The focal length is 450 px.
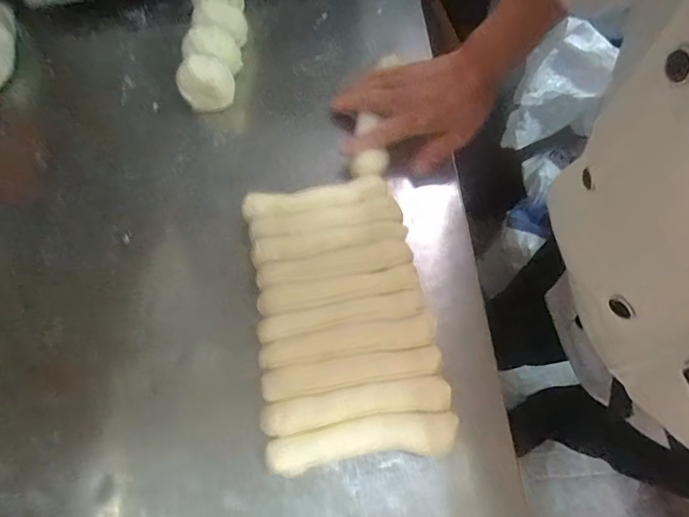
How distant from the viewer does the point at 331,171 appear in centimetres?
44.2

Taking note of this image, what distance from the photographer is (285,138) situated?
46.4 cm

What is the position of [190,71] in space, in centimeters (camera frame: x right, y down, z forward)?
(-15.3, -18.7, 44.4)

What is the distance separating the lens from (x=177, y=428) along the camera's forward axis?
343 mm

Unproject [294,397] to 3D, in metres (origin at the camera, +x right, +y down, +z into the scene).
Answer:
(-0.037, 0.104, 0.333)

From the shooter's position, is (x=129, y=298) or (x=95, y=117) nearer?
(x=129, y=298)

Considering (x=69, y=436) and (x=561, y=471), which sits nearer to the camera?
(x=69, y=436)

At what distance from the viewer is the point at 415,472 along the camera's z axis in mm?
333

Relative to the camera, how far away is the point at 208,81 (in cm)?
45.1

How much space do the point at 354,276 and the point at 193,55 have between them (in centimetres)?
28.6

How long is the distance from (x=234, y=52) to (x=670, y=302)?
451 millimetres

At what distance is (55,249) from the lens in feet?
1.32

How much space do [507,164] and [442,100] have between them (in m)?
0.86

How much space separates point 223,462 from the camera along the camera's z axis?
1.093 feet

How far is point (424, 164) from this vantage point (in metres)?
0.43

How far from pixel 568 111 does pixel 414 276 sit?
588 millimetres

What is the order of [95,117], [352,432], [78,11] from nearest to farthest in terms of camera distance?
[352,432], [95,117], [78,11]

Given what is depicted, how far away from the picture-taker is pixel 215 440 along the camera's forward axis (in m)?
0.34

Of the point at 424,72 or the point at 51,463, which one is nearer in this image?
the point at 51,463

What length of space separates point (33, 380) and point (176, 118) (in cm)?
28.7

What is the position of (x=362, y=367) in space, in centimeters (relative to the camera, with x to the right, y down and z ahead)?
(1.4, 8.4, 34.0)

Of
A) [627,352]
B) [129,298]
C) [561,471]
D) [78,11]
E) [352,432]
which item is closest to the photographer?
[627,352]

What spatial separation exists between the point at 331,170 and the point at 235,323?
0.17 meters
